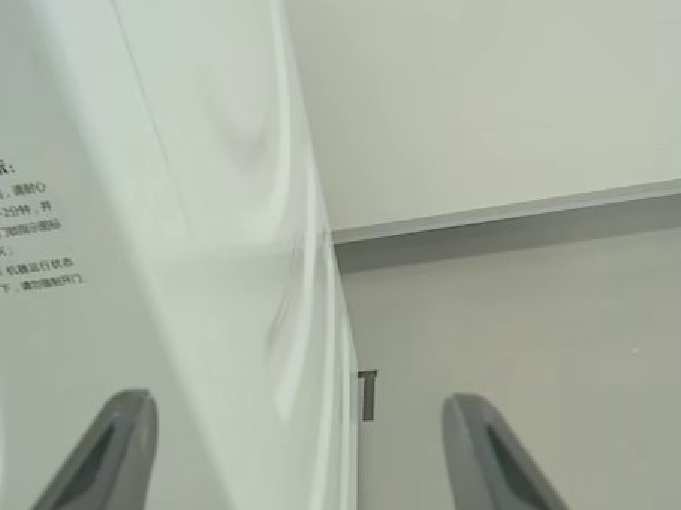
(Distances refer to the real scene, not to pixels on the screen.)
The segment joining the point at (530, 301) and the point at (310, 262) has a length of 15 in.
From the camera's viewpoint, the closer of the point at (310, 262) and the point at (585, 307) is the point at (310, 262).
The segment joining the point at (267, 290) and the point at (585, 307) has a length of 21 in.
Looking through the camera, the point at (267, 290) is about 15 in away.
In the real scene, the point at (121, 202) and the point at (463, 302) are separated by 27 in, point to point.
